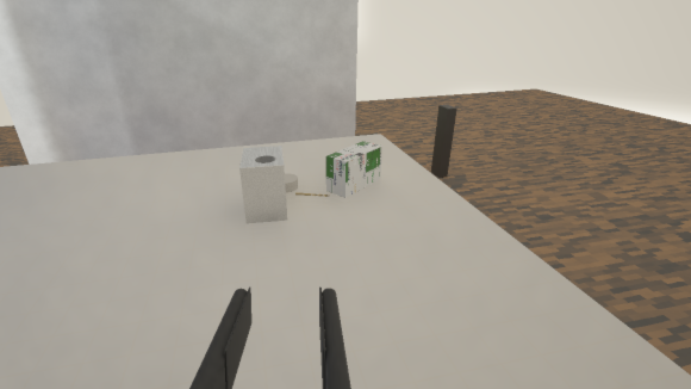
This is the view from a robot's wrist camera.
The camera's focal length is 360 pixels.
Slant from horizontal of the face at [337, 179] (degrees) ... 90
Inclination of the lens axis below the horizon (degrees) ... 26
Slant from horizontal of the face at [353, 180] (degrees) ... 90
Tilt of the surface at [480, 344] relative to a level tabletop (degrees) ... 0
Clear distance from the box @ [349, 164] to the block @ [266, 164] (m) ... 0.06
